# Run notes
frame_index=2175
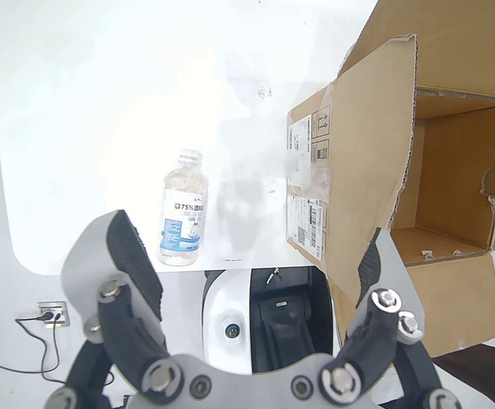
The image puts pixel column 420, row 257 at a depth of 34.4 cm.
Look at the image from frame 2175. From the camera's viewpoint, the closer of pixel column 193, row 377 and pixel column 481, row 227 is pixel column 193, row 377.
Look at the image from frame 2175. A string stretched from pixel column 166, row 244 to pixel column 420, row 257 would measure 38.8 cm.
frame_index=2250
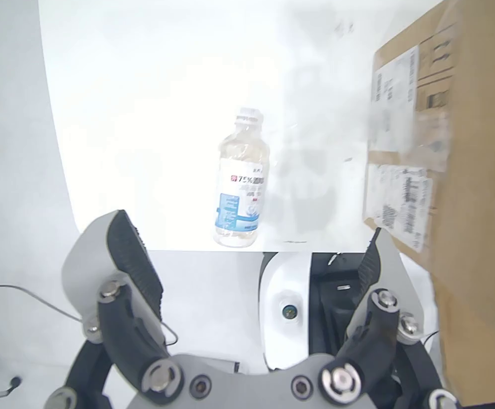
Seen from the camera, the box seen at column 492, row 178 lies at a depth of 14.2 cm.
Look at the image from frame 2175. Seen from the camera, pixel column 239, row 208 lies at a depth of 43.5 cm.
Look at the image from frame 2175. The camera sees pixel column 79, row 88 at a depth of 36.1 cm.
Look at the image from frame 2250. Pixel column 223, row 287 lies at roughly 110.6 cm from the camera.
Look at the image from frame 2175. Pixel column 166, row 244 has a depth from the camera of 35.7 cm.
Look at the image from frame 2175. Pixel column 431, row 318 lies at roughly 29.4 cm from the camera.
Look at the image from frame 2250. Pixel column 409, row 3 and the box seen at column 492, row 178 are 29.2 cm apart.
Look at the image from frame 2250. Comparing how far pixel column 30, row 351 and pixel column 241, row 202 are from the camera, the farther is pixel column 30, row 351.
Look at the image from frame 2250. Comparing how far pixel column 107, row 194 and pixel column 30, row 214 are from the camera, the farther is pixel column 30, row 214.
